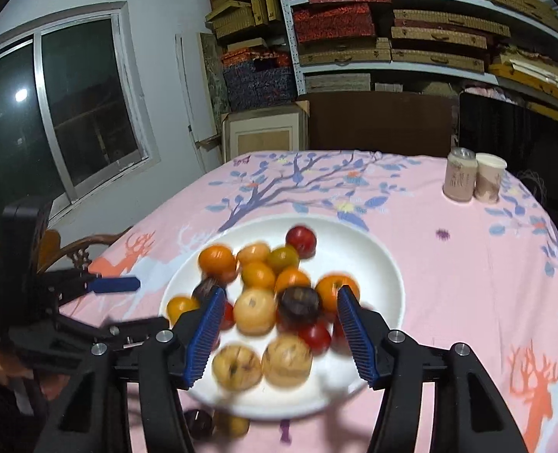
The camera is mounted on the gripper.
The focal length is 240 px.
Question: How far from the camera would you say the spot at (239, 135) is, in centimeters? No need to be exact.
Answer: That's 153 centimeters.

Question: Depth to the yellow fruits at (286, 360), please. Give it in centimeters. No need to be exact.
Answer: Its depth is about 16 centimeters.

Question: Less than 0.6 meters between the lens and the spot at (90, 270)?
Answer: Yes.

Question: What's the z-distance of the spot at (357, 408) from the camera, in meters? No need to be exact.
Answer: Estimated at 0.14 meters.

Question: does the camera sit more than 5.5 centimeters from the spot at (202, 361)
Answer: Yes.

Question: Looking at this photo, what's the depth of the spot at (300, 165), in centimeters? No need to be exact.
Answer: That's 60 centimeters.

